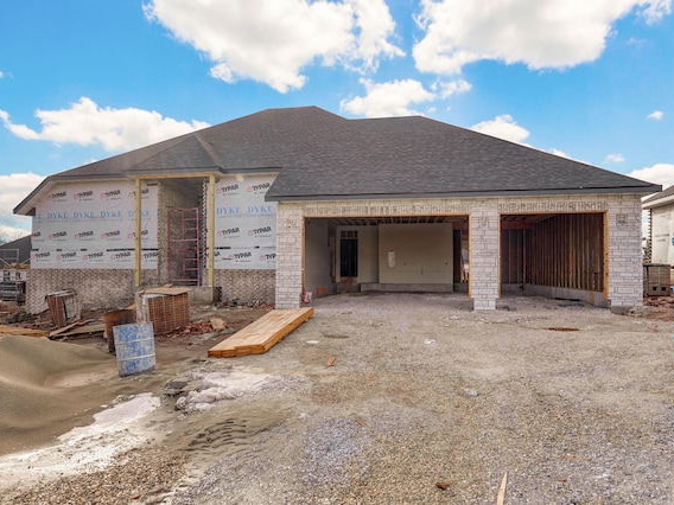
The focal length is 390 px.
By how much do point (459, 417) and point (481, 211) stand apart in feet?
30.9

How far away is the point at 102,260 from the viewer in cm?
1737

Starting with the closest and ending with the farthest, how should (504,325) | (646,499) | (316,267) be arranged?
(646,499) → (504,325) → (316,267)

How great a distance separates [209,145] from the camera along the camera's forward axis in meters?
18.2

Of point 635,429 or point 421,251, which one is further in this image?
point 421,251

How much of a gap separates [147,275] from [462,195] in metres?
13.2

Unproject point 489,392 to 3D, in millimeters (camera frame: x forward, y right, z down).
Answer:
(5204, 1988, 1836)

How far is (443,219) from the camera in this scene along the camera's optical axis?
19746 millimetres

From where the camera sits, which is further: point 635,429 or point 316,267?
point 316,267

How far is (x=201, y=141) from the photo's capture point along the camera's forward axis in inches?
705

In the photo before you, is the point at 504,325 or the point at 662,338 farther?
the point at 504,325

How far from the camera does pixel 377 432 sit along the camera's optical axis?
405 cm

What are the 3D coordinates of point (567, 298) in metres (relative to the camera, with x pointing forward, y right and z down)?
(15.72, 9.05, 1.79)

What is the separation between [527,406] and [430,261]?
51.8ft

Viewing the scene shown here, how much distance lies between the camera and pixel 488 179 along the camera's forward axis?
42.8ft

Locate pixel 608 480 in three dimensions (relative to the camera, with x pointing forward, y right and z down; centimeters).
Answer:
(309, 208, 176)

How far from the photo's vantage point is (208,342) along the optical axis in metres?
9.26

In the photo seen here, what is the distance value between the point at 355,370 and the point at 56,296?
11.5 metres

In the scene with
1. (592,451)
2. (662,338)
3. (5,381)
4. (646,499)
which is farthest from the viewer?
(662,338)

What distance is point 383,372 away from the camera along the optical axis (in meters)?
6.23

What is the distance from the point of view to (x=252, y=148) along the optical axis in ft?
58.0

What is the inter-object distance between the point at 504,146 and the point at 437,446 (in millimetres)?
14427

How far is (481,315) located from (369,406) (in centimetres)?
785
